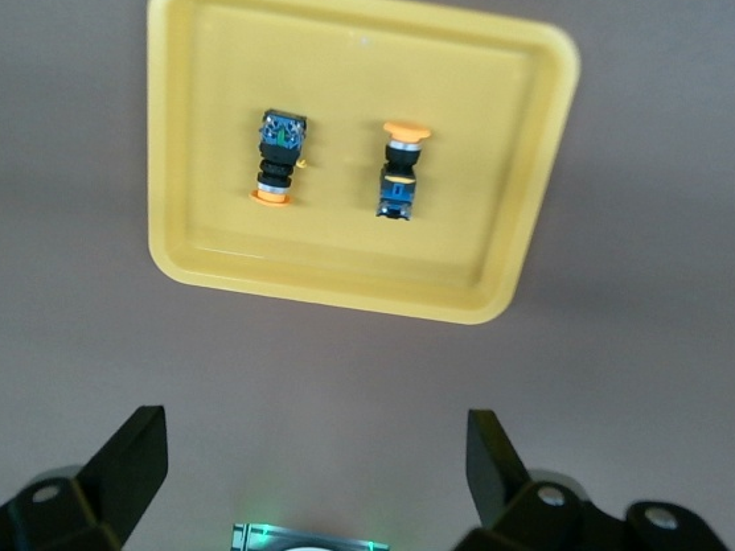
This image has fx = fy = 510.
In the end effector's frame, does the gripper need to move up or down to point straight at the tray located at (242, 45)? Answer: up
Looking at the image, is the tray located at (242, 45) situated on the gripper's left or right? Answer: left
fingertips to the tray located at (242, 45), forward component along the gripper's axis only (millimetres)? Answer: about 279 millimetres
